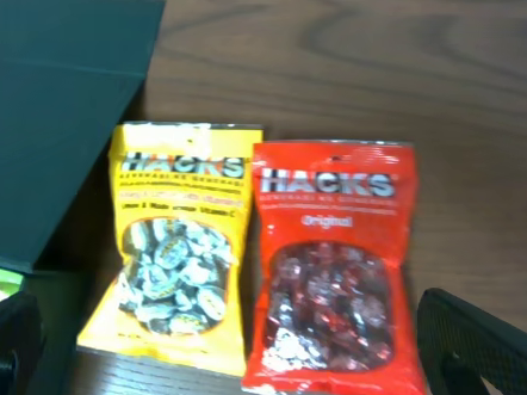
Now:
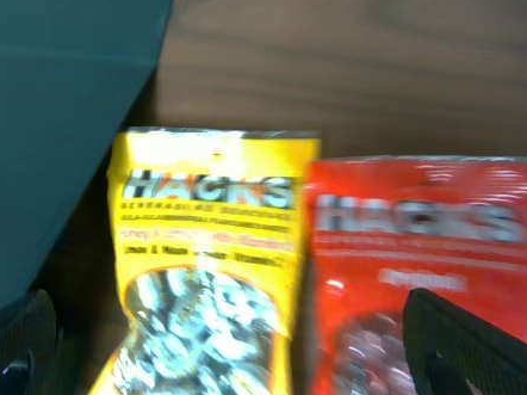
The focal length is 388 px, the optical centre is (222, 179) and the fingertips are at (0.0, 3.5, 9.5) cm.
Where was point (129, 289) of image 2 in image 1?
[125, 234]
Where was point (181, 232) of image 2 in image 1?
[164, 193]
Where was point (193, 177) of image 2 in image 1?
[172, 157]
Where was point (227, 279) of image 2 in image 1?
[196, 227]
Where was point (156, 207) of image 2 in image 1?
[146, 176]
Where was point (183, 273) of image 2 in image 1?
[164, 223]
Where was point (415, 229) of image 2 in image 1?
[325, 190]
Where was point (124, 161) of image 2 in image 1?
[121, 146]
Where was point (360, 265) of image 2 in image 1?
[289, 214]
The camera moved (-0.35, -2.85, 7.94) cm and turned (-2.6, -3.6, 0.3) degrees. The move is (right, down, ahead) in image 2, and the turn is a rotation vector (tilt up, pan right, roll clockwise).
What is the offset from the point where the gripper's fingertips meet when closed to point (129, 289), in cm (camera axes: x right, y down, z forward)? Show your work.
In image 1: (125, 234)
Lens distortion: small
Corrected for the turn = (125, 234) rotated by (2.6, 3.6, -0.3) degrees = (151, 216)
Parallax in y = 216 − 289 = -73 px
Pixels from centre = 216 − 179 = 37 px
Depth = (focal length × move down − pixels from centre × move ahead) / parallax = (388 × (-2.85) − 37 × 7.94) / (-73) = (-1105.8 − 293.78) / (-73) = -1399.58 / (-73) = 19.2 cm
Right of the camera = (x − centre x) × depth / focal length = (129 − 222) × 19.2 / 388 = -4.6 cm
Down from the camera = (y − centre y) × depth / focal length = (289 − 179) × 19.2 / 388 = 5.4 cm
Offset = (right, down, depth) − fingertips = (-4.6, 5.4, 19.2) − (0.0, 3.5, 9.5) = (-4.6, 1.9, 9.7) cm
Between the fingers? no
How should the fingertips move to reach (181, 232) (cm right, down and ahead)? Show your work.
In image 1: (164, 193)
Lens distortion: small
Corrected for the turn = (164, 193) rotated by (2.6, 3.6, -0.3) degrees = (189, 176)
Parallax in y = 176 − 232 = -56 px
Pixels from centre = 176 − 179 = -3 px
Depth = (focal length × move down − pixels from centre × move ahead) / parallax = (388 × (-2.85) − (-3) × 7.94) / (-56) = (-1105.8 − (-23.82)) / (-56) = -1081.98 / (-56) = 19.3 cm
Right of the camera = (x − centre x) × depth / focal length = (181 − 222) × 19.3 / 388 = -2.0 cm
Down from the camera = (y − centre y) × depth / focal length = (232 − 179) × 19.3 / 388 = 2.6 cm
Offset = (right, down, depth) − fingertips = (-2.0, 2.6, 19.3) − (0.0, 3.5, 9.5) = (-2.0, -0.9, 9.8) cm
Between the fingers? no
